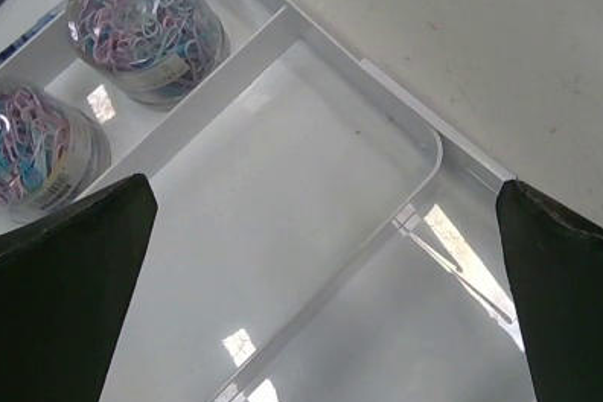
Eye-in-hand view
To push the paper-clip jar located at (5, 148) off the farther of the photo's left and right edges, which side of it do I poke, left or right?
left
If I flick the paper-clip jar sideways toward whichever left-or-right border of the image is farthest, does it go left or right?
right
